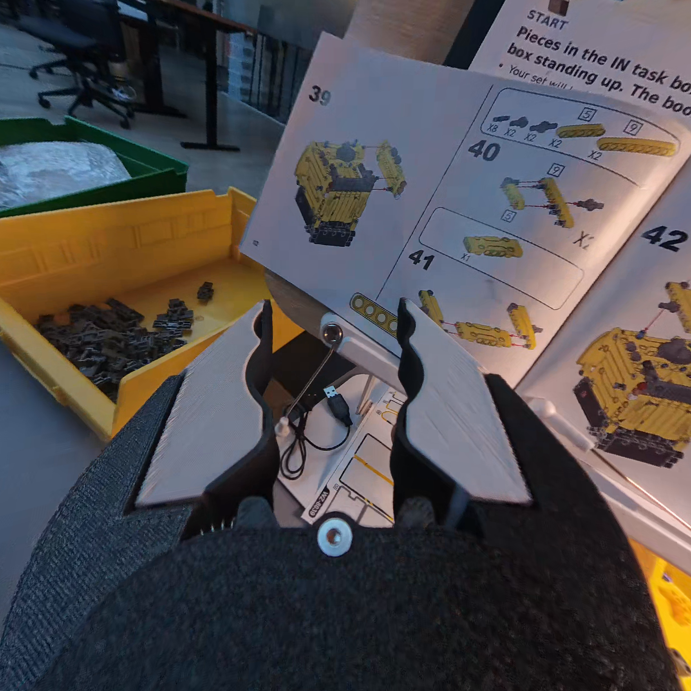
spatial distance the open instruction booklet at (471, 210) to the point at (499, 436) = 9.4 cm
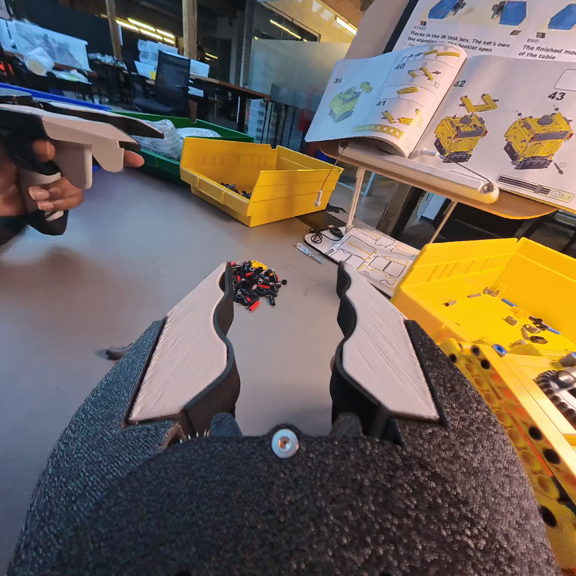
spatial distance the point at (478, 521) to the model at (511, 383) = 10.1 cm
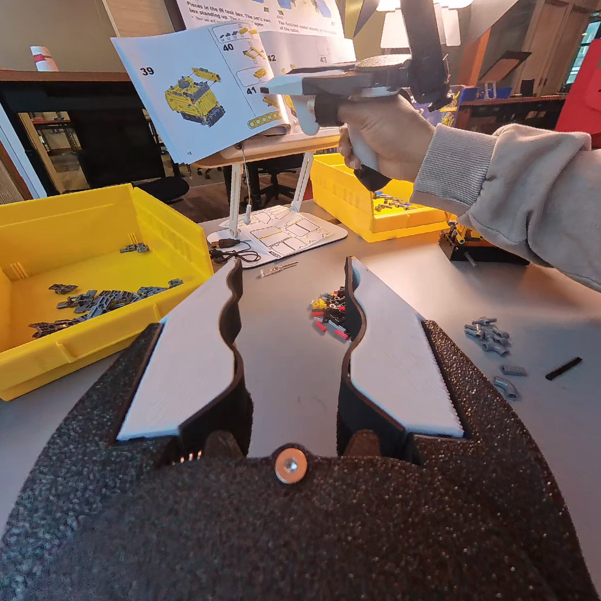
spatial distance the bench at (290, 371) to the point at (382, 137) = 25.3 cm
